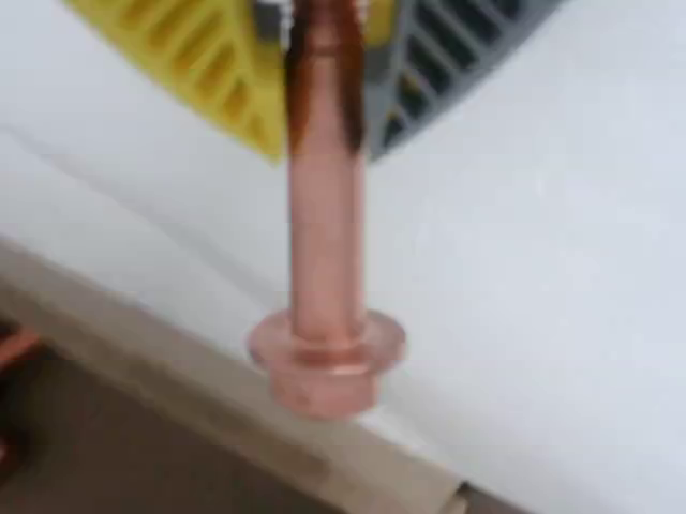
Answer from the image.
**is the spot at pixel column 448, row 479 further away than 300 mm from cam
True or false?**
false

